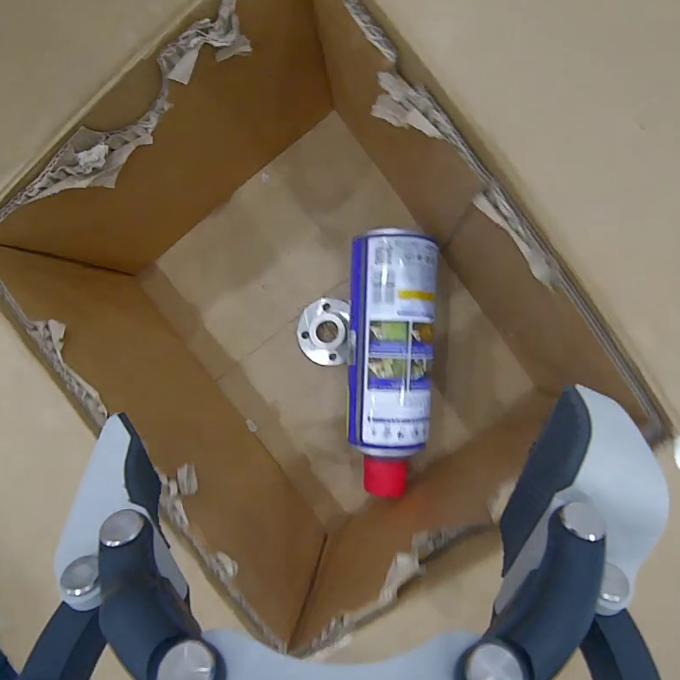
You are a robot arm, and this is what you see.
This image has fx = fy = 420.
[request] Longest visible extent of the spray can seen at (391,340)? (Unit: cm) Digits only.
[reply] 19.7
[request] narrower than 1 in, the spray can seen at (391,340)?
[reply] No.
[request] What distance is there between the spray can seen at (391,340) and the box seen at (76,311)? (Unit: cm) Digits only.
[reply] 20.4
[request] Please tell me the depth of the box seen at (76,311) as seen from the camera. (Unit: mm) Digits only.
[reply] 261
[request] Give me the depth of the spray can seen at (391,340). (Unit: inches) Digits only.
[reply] 11.6
